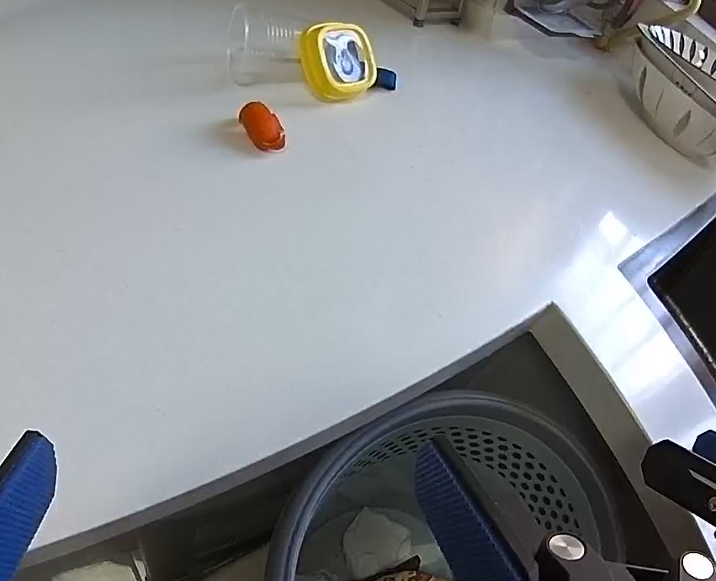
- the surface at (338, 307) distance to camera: 30.0 cm
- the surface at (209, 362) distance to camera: 25.8 cm
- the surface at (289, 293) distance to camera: 29.7 cm
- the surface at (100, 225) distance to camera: 29.2 cm
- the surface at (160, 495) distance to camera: 21.2 cm
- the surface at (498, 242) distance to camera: 37.0 cm
